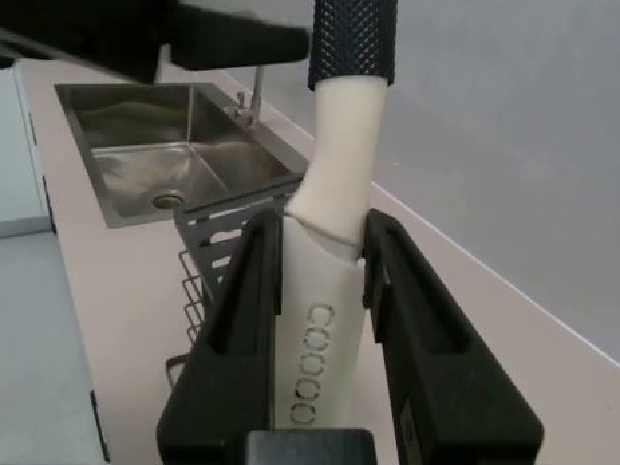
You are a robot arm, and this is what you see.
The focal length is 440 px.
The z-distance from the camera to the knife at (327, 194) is 10 cm.
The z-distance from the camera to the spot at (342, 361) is 12 cm.
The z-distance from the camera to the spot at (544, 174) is 63 cm.
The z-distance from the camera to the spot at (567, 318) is 63 cm.
